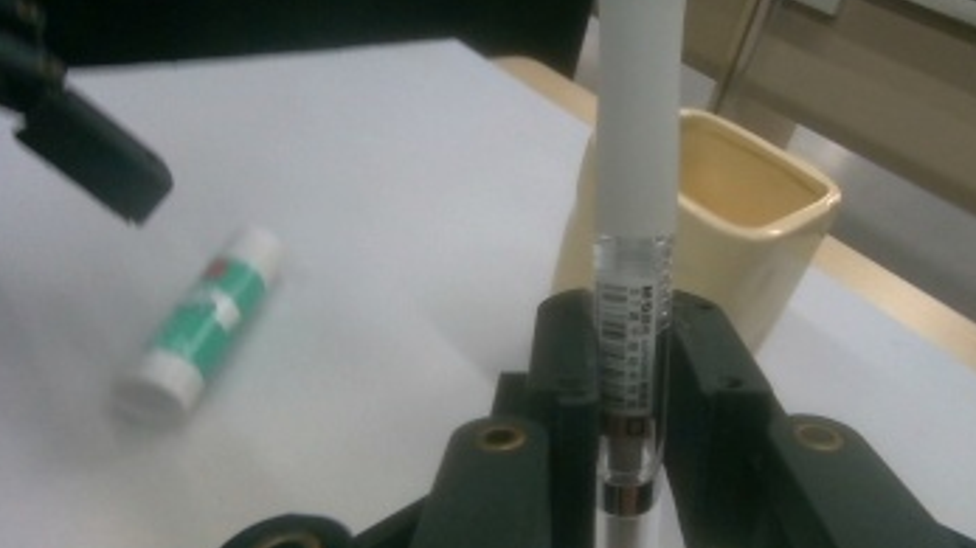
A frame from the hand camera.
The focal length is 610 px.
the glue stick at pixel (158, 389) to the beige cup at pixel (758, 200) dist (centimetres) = 24.7
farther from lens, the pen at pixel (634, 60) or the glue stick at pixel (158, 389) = glue stick
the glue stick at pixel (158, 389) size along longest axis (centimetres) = 9.4
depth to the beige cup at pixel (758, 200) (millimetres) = 269
